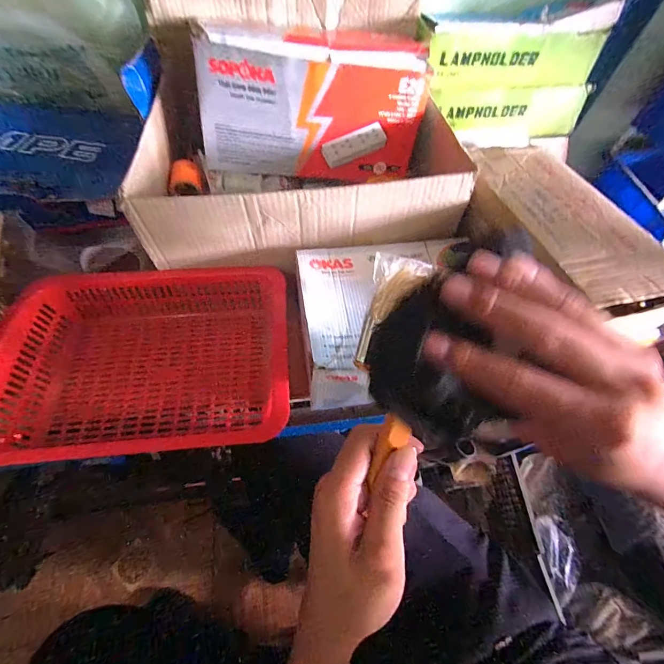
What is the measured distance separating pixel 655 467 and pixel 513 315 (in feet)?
0.410

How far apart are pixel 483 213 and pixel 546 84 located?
28.8cm

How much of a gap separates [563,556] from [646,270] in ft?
2.579

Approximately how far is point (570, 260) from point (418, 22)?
0.378 metres

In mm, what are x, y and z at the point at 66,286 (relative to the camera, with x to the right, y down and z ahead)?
(-313, -54, 410)

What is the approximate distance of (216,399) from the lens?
382 millimetres

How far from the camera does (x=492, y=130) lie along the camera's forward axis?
1.625 ft

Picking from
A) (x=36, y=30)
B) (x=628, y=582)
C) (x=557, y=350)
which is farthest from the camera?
(x=628, y=582)

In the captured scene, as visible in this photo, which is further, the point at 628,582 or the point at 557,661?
the point at 628,582

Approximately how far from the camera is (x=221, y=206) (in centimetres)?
32.9

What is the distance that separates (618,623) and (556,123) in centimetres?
99.4

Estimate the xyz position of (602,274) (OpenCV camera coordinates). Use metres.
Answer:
(0.232, -0.049, 0.297)

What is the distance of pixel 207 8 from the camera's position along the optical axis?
1.416 ft

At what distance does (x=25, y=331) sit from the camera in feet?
1.189

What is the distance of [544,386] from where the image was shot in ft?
0.577

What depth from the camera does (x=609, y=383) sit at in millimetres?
169

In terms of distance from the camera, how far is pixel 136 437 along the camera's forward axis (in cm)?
34.6

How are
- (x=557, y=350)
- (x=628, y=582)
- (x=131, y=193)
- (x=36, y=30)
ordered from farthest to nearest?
(x=628, y=582) → (x=36, y=30) → (x=131, y=193) → (x=557, y=350)

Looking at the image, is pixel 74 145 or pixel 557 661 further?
pixel 74 145

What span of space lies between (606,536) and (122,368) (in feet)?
3.592

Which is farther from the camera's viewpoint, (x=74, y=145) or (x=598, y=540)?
(x=598, y=540)

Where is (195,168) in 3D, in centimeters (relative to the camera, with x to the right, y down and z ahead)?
(-18.0, -21.5, 45.7)

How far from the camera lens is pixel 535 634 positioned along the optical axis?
0.376 meters
